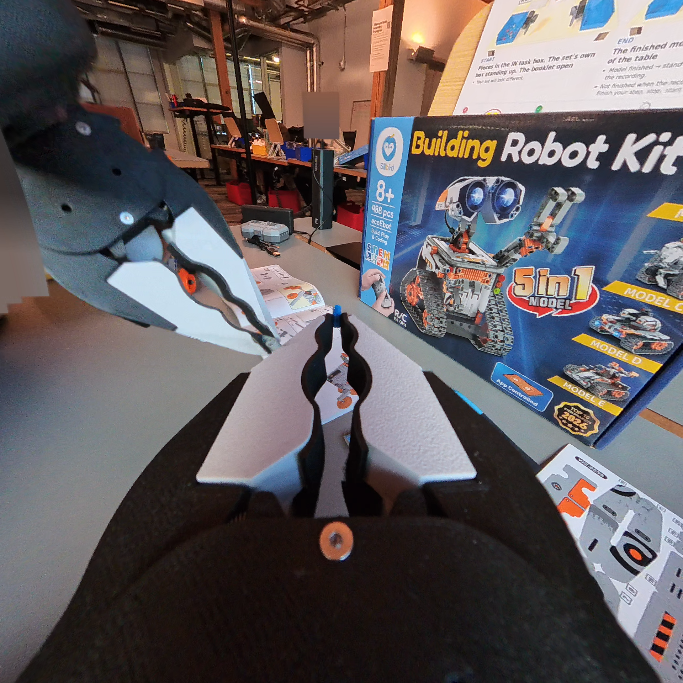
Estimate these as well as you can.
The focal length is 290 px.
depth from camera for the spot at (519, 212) I'd say 8.9in.
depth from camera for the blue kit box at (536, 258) I'd say 8.9in.
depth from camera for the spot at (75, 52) I'd say 3.2in.
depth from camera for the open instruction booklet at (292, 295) I'd say 16.3in.
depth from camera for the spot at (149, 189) I'd say 6.1in.
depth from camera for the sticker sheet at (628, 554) I'd say 6.9in.
